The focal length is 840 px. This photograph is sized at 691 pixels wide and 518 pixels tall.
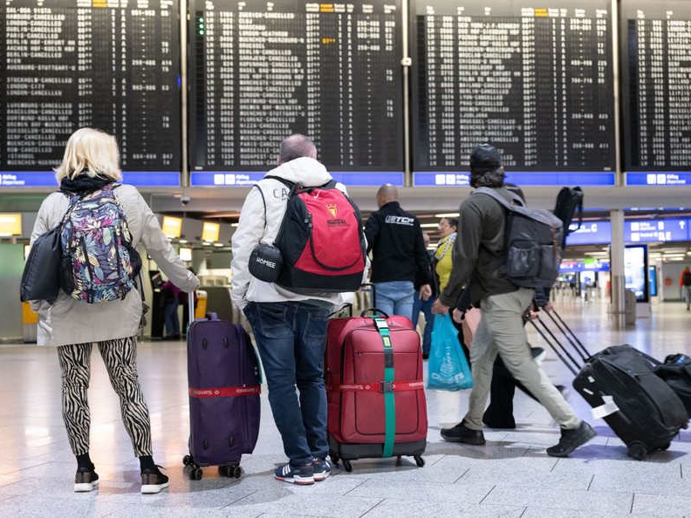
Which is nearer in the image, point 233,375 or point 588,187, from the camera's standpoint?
point 233,375

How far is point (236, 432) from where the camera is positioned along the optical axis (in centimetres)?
343

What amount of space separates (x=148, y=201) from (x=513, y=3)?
5837 mm

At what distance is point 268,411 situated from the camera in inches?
214

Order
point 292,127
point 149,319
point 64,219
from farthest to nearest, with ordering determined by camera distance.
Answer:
point 149,319 → point 292,127 → point 64,219

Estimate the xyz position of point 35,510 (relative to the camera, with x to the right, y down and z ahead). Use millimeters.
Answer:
(-1097, 890, 2943)

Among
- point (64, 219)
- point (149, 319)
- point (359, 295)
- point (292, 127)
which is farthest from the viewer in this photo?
point (359, 295)

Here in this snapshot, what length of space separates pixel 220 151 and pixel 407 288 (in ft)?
13.6

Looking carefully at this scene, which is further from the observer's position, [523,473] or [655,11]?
[655,11]

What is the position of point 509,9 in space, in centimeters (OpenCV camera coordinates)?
(197, -301, 1007)

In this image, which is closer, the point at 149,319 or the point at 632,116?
the point at 632,116

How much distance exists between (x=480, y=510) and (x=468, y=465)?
32.9 inches

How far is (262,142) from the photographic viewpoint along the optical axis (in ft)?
32.4

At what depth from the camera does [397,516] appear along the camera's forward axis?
9.21ft

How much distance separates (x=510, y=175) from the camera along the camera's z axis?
405 inches

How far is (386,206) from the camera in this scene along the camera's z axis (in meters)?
6.50

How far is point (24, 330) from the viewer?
45.2ft

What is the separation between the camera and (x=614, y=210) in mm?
13164

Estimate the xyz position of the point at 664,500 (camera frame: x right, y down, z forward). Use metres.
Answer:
(1.15, 0.87, 3.02)

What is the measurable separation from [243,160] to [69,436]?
22.5 feet

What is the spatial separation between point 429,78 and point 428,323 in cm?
298

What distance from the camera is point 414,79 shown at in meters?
9.99

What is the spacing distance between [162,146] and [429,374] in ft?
16.4
